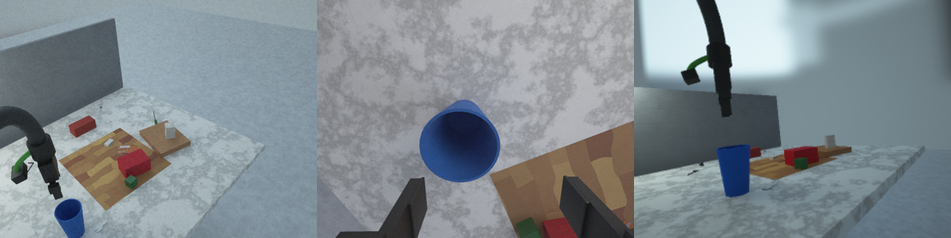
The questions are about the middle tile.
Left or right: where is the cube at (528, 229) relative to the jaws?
Right!

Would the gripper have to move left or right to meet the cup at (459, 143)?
From what I can see, left.

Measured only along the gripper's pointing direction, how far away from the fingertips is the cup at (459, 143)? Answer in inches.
It's 6.1 in.

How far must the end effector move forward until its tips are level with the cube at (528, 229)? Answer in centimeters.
About 17.8 cm, forward only.

